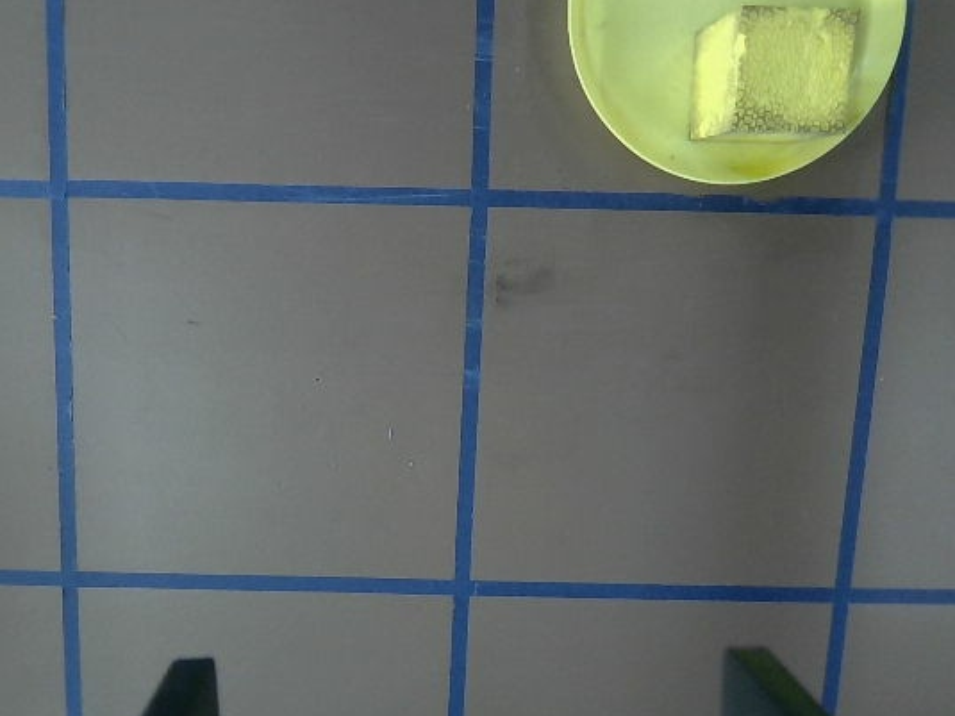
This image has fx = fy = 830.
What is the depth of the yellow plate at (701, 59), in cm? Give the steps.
True span ≈ 17.6 cm
Edge pixels: (573, 59), (895, 59)
Span in pixels = 895 − 573 = 322 px
Distance from the camera = focal length × true span ÷ span in pixels = 830 × 17.6 ÷ 322 = 45.4 cm
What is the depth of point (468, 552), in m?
0.514
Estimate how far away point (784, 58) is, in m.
0.407
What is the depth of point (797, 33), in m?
0.405
